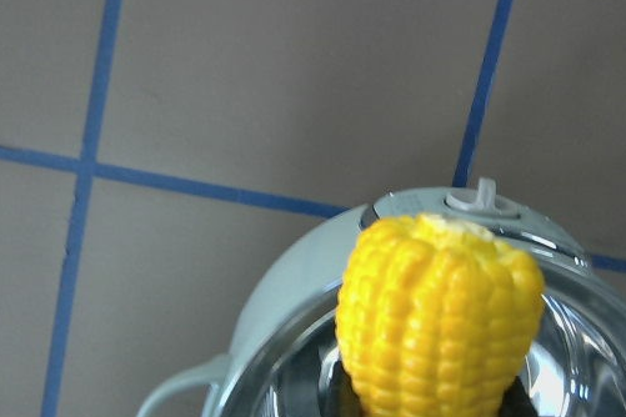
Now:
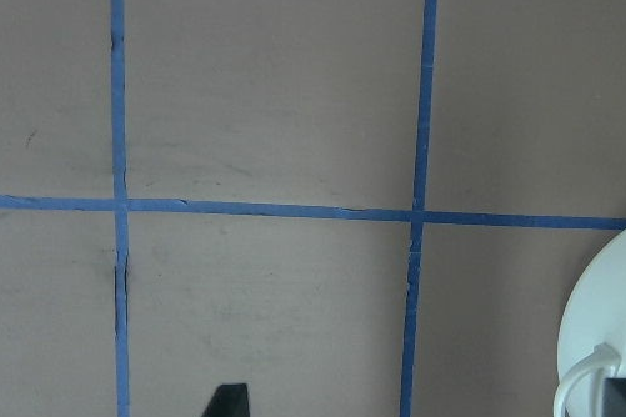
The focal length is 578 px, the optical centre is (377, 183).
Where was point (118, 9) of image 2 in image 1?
out of view
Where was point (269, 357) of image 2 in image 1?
out of view
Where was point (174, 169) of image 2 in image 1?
out of view
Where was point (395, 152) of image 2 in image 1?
[63, 81]
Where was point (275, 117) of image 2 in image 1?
out of view
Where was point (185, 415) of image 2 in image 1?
out of view
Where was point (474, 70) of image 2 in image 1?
out of view
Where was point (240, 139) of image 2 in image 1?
out of view
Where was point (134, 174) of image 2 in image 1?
out of view
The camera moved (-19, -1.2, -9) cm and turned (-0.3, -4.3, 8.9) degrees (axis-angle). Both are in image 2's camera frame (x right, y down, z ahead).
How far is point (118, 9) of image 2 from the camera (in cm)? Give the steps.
In image 1: out of view, so can't triangulate
Depth by eye ≈ 44.1 cm
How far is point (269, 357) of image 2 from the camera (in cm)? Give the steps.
In image 1: out of view, so can't triangulate
Depth by eye ≈ 48.7 cm
